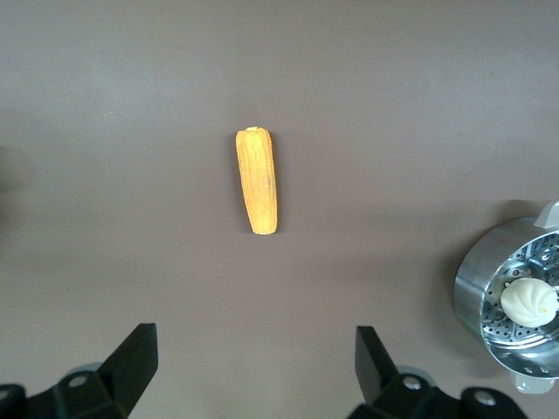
> The corn — how wide is it in reality?
1. 2.4 cm
2. 3.3 cm
3. 4.7 cm
4. 1.7 cm
3. 4.7 cm
> Depth reading at the corn?
1. 27.4 cm
2. 46.5 cm
3. 16.2 cm
4. 78.6 cm
2. 46.5 cm
